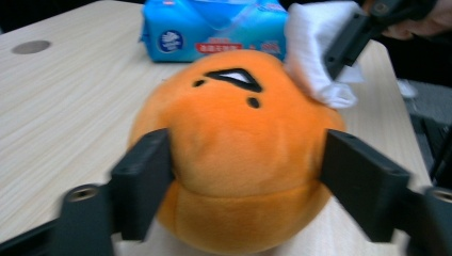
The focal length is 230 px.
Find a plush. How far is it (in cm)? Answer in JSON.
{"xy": [246, 194], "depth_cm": 8.0}
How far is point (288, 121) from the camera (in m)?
0.106
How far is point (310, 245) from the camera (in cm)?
15.2
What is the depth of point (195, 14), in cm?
28.5
